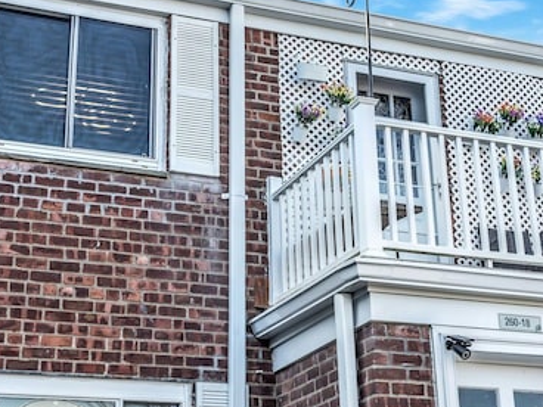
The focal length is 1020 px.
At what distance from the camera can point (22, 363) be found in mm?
6527

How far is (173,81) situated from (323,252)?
2.03 metres

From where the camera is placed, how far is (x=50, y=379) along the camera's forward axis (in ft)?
21.5

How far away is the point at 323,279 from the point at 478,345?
39.6 inches

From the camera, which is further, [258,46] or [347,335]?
[258,46]

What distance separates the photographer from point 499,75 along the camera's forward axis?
889 cm

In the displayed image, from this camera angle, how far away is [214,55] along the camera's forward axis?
7.91m

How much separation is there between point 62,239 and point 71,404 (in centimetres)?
112

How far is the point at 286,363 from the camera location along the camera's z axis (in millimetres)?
6874

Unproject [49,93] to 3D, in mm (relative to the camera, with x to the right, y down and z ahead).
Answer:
(-1612, -798, 7352)

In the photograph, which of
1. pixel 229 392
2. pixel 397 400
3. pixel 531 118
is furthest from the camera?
pixel 531 118

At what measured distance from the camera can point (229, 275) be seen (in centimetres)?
727

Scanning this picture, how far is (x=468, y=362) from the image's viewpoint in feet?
20.5

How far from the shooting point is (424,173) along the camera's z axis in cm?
618

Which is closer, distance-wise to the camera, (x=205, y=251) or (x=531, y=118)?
(x=205, y=251)

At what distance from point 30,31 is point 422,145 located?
311cm

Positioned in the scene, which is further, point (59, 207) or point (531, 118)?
point (531, 118)

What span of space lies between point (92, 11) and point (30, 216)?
1.75 m

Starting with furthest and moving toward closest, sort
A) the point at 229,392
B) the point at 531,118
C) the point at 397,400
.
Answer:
the point at 531,118, the point at 229,392, the point at 397,400

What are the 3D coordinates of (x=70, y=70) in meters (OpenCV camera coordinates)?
(-1.49, -0.98, 7.46)

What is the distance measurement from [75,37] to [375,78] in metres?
2.53

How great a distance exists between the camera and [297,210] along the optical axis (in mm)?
7087

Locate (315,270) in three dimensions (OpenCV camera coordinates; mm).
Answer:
(283, 436, 6624)
